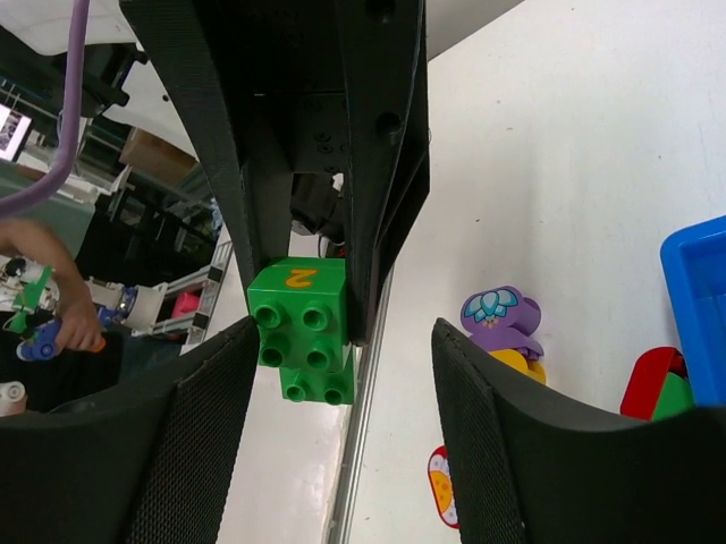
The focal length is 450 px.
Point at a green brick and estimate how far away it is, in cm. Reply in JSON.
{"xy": [334, 388], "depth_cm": 17.6}
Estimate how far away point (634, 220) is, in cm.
35.9
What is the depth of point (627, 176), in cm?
37.7
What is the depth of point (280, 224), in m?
0.185
